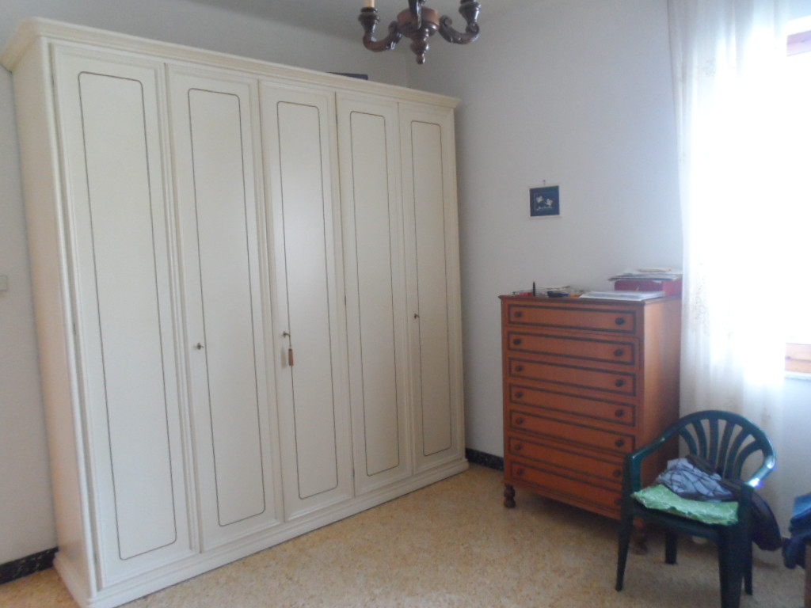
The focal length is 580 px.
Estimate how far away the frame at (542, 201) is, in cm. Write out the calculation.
Edges: (544, 186), (544, 216)
True size ~ 18.9 cm
Size in pixels = 216 - 186 = 30 px
Depth = focal length * true size / size in pixels = 580 * 18.9 / 30 = 365.4 cm
